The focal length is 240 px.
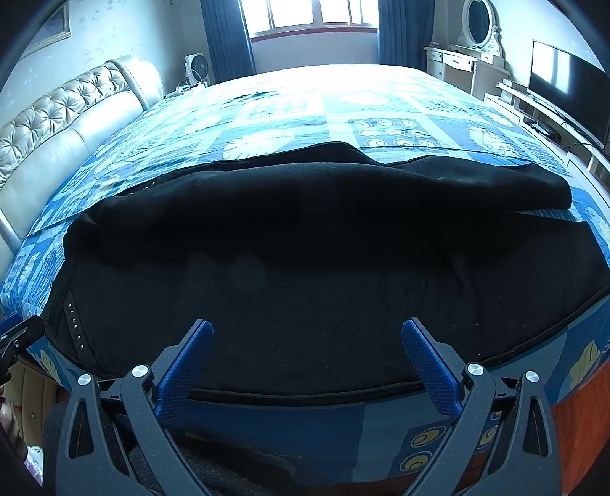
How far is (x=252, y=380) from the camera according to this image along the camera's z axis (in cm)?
13.0

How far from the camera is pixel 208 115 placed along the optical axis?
1.870 ft

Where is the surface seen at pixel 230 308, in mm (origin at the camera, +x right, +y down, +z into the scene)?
(-56, 38, 162)

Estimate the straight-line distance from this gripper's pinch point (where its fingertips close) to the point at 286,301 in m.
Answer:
0.04

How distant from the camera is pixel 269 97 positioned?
600 mm

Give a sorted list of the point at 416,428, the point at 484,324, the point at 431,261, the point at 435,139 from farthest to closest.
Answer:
the point at 435,139, the point at 431,261, the point at 484,324, the point at 416,428

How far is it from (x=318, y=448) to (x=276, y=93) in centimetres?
82.9

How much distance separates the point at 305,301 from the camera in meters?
0.16

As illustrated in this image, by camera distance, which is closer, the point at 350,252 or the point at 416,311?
the point at 416,311

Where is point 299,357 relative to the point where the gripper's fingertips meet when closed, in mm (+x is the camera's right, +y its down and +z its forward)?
(-7, 27, 9)

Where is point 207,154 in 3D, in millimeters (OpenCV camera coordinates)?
(-179, -180, 362)

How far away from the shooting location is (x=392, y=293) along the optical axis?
15.8 centimetres

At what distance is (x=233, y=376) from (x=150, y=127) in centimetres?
104.1

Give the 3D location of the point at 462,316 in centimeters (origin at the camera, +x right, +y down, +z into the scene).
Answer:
(11.1, 4.3, 13.8)

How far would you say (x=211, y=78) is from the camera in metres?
2.03

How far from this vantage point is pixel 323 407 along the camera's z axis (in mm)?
122

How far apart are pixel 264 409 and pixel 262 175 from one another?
18.8cm

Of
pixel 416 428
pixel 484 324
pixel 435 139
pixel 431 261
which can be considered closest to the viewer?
pixel 416 428

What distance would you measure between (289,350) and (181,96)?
6.019 feet

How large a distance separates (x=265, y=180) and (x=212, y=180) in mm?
61

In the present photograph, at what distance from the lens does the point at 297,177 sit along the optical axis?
19.6 centimetres

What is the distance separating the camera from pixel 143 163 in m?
0.42

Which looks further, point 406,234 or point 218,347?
point 406,234

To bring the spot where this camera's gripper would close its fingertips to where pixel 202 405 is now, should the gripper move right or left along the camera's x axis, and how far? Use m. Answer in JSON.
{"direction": "left", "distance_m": 0.072}

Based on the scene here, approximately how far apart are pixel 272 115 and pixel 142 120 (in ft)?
3.48

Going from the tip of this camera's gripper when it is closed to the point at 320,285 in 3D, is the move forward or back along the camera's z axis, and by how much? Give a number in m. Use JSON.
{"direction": "forward", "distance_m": 0.038}

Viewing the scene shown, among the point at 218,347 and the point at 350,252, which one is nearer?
the point at 218,347
